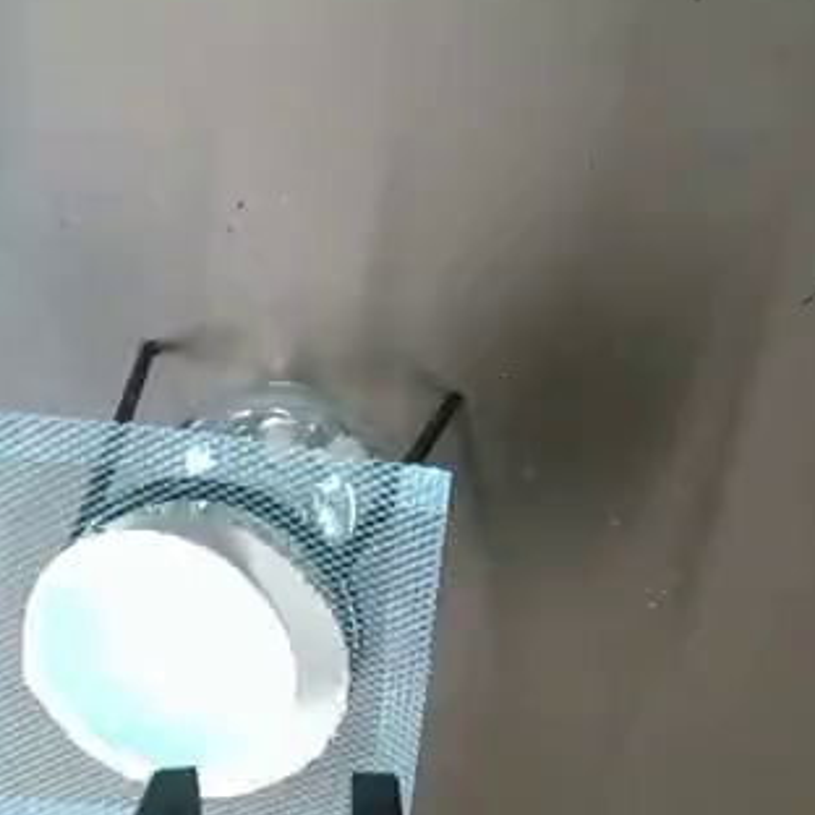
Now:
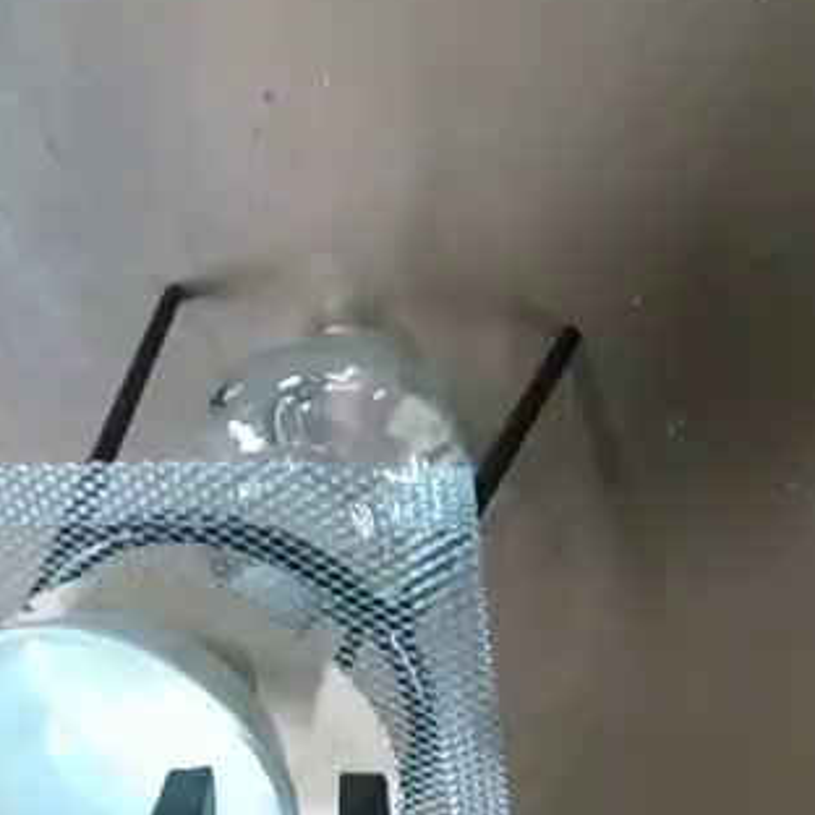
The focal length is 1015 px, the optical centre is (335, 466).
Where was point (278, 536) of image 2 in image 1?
[265, 493]
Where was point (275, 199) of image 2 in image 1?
[237, 281]
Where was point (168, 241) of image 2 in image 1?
[148, 307]
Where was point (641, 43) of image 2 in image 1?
[513, 190]
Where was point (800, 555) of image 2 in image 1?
[621, 577]
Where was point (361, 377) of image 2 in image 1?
[298, 414]
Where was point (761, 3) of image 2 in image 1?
[594, 171]
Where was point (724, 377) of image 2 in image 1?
[567, 436]
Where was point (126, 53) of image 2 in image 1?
[131, 162]
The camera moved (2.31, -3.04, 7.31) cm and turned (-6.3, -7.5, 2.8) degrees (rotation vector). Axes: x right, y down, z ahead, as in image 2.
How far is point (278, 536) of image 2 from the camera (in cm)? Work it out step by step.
In image 1: (265, 493)
Lens distortion: small
With the camera's turn undone = (265, 493) rotated by (6.3, 7.5, -2.8) degrees = (397, 381)
Disparity in y = 381 - 536 = -155 px
Pixels from centre = 381 - 466 = -85 px
Depth = (focal length · move down - pixels from centre · move ahead) / disparity = (1015 · (-3.04) - (-85) · 7.31) / (-155) = (-3085.6 - (-621.35)) / (-155) = -2464.25 / (-155) = 15.9 cm
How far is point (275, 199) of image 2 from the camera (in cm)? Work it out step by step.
In image 1: (237, 281)
Lens distortion: small
With the camera's turn undone = (237, 281) rotated by (6.3, 7.5, -2.8) degrees = (358, 166)
Disparity in x = 358 - 275 = 83 px
Pixels from centre = 358 - 335 = 23 px
Depth = (focal length · move right - pixels from centre · move ahead) / disparity = (1015 · 2.31 - 23 · 7.31) / 83 = (2344.65 - 168.13) / 83 = 2176.52 / 83 = 26.2 cm
